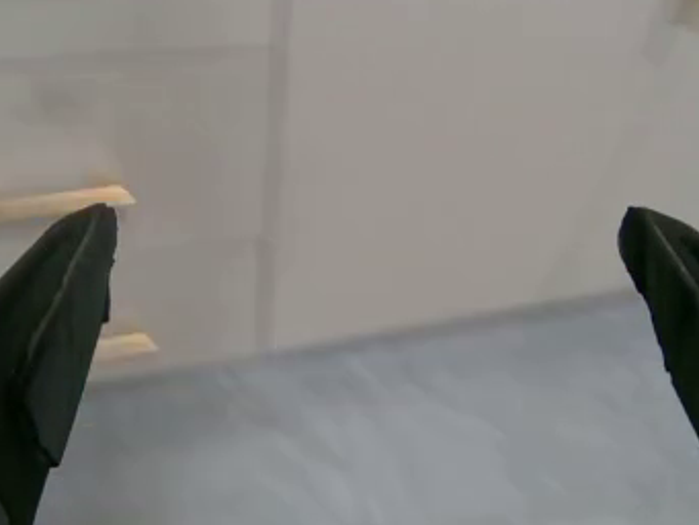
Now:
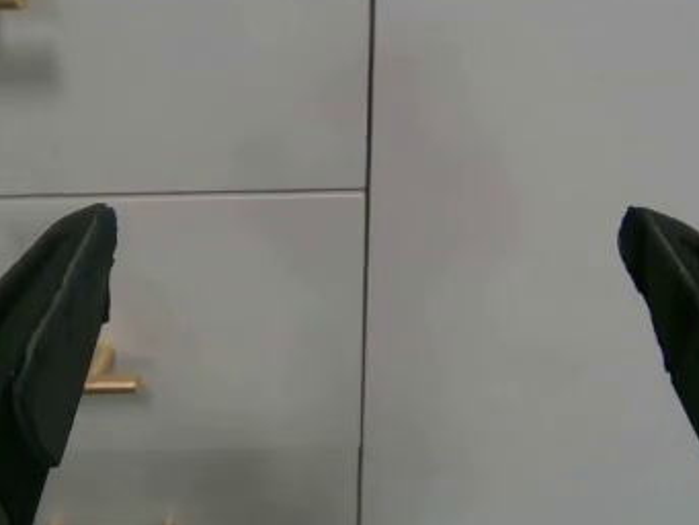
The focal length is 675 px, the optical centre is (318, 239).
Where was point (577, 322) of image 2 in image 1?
[391, 141]
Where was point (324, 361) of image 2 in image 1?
[245, 180]
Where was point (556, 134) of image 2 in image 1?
[376, 23]
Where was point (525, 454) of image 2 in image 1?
[365, 242]
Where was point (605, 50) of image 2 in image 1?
out of view
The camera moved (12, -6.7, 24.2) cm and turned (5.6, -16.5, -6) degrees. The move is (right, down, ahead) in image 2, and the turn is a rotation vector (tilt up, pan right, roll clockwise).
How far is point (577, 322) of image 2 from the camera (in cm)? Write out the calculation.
In image 1: (391, 141)
Lens distortion: small
Corrected for the turn = (391, 141) rotated by (-5.6, 16.5, 6) degrees = (605, 222)
Disparity in y = 222 - 322 = -100 px
Pixels from centre = 222 - 239 = -17 px
Depth = (focal length * move down - pixels from centre * move ahead) / disparity = (675 * (-6.7) - (-17) * 24.2) / (-100) = (-4522.5 - (-411.4)) / (-100) = -4111.1 / (-100) = 41.1 cm
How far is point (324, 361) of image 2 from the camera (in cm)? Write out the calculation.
In image 1: (245, 180)
Lens distortion: small
Corrected for the turn = (245, 180) rotated by (-5.6, 16.5, 6) degrees = (444, 249)
Disparity in x = 444 - 324 = 120 px
Pixels from centre = 444 - 318 = 126 px
Depth = (focal length * move right - pixels from centre * move ahead) / disparity = (675 * 12 - 126 * 24.2) / 120 = (8100 - 3049.2) / 120 = 5050.8 / 120 = 42.1 cm
